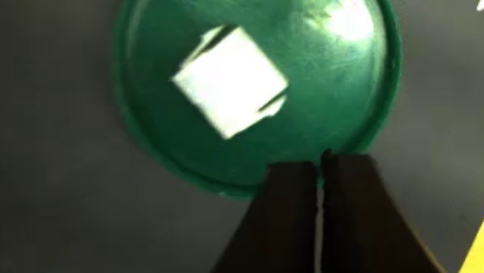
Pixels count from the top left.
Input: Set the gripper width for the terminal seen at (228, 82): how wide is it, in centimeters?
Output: approx. 2.3 cm
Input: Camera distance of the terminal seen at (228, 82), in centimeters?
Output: approx. 20.5 cm
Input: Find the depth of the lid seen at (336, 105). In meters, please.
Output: approx. 0.211 m
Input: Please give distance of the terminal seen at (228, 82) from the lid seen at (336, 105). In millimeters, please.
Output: approx. 27 mm
